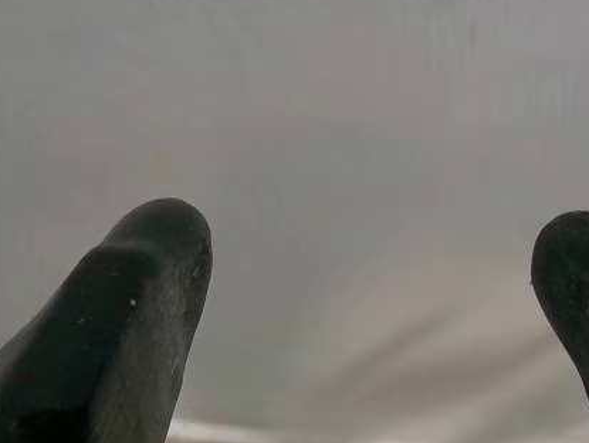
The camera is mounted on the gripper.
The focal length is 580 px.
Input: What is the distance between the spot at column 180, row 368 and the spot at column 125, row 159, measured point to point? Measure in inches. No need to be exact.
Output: 8 in
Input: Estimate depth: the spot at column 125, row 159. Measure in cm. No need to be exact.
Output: 27 cm
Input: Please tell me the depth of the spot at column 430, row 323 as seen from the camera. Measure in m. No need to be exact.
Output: 0.39 m
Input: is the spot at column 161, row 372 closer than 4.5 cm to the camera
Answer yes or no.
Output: no
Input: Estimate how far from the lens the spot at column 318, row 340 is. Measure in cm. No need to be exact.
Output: 43 cm
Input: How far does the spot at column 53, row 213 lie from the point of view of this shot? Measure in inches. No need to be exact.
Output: 13 in
